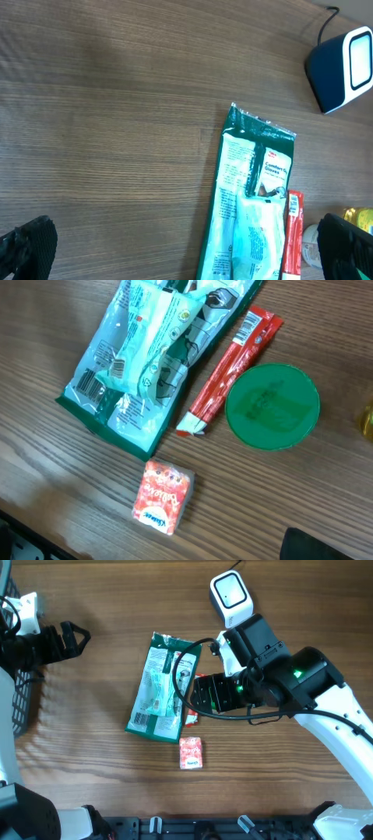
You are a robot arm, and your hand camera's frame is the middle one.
gripper-frame offset to the round green plastic lid at (x=273, y=405)? Measure in cm. A rough figure will do.
right by 9 / up by 1 / forward by 13
Needed: the hand-frame displacement taking the fingertips to the teal foil pouch at (x=148, y=354). Measure in cm. A rough figure will do.
right by 0 / up by 3 / forward by 22
How long is a straight line from the fingertips to the slim red stick sachet at (x=229, y=370)? Measure in cm. A rough figure will do.
23
Advance the TCP 8 cm along its approach direction: would it remain short of the small red tissue pack at (x=164, y=498)?
Yes
Is the small red tissue pack at (x=164, y=498) positioned to the left or right of the gripper in this frame?
right
